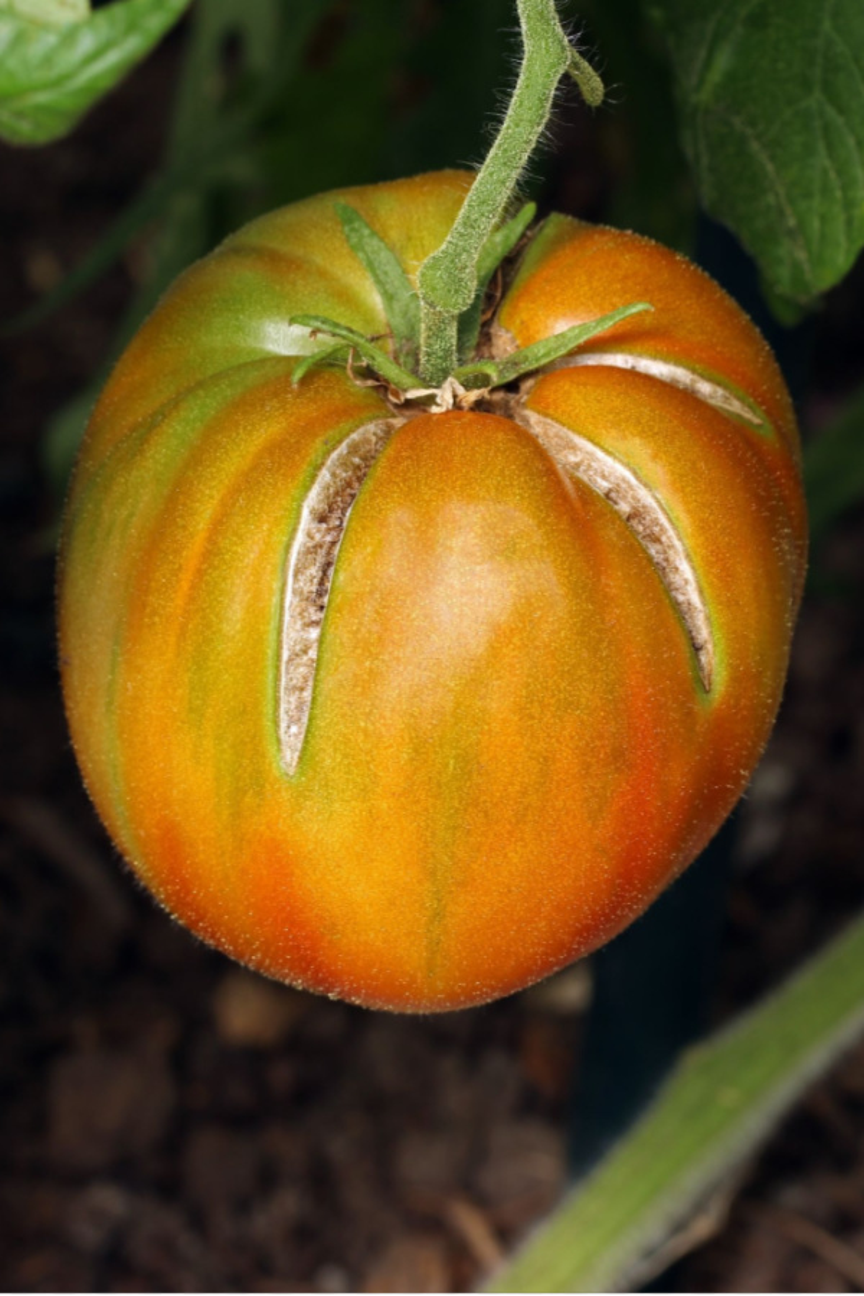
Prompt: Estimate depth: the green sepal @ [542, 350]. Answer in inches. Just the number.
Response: 11.8

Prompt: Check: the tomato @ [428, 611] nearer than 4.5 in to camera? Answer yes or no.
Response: No

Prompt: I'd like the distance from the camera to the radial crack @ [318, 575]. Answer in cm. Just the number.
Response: 29.3

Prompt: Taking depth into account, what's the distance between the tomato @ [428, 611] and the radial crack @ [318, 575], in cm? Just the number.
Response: 1.7

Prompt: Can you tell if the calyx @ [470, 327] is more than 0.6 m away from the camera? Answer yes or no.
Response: No

